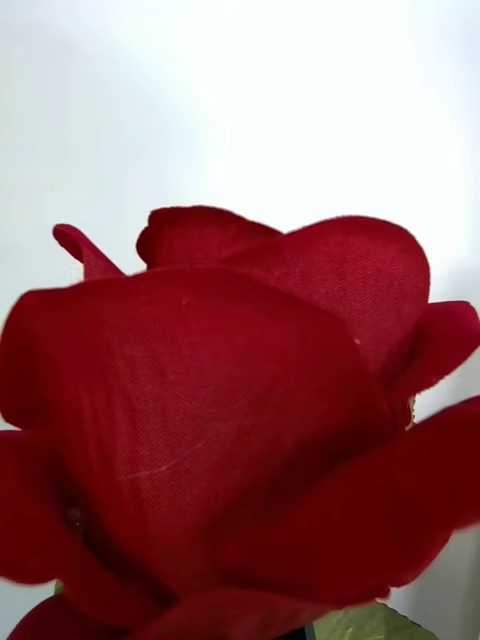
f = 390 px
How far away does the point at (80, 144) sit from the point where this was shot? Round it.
15cm

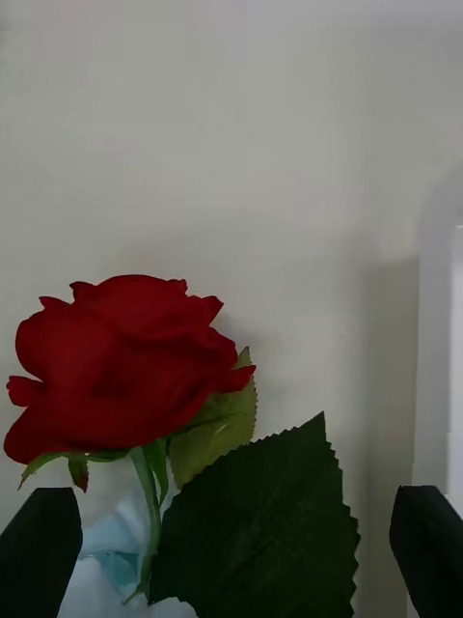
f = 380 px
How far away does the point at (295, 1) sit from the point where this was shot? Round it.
19cm

